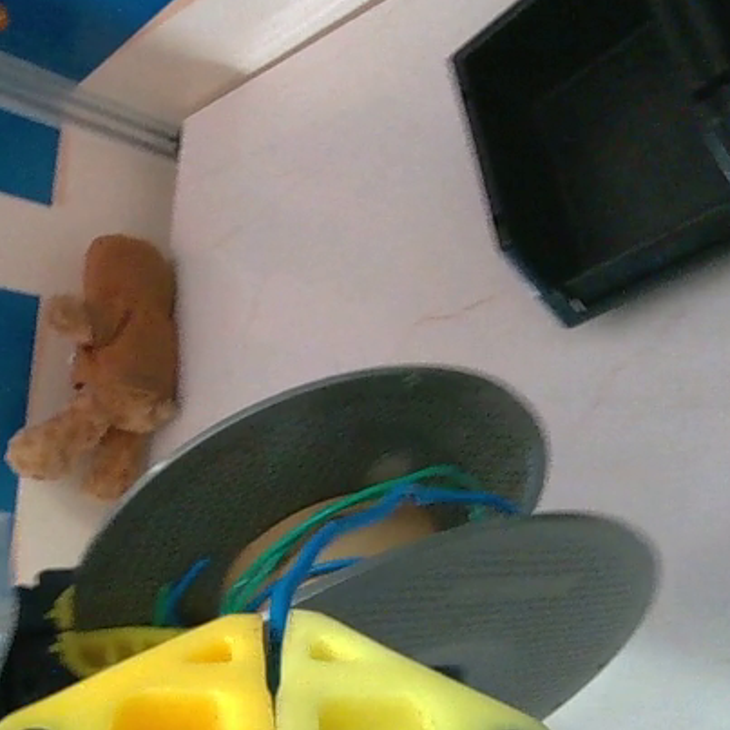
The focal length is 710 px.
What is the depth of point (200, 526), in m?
0.240
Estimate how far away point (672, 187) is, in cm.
39.9
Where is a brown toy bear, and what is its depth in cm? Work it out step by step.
Pixel: (120, 328)
Opposite edges: (85, 452), (140, 241)
Span in pixels = sqrt((140 - 85)^2 + (452 - 241)^2) = 218 px
Actual span: about 24.8 cm
Distance = focal length * actual span / span in pixels = 710 * 24.8 / 218 = 80.8 cm
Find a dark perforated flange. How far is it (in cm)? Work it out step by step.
Pixel: (343, 433)
Opposite edges: (84, 560), (527, 411)
Span in pixels = sqrt((527 - 84)^2 + (560 - 411)^2) = 467 px
Actual span: about 16.4 cm
Distance = focal length * actual span / span in pixels = 710 * 16.4 / 467 = 24.9 cm
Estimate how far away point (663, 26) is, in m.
0.338
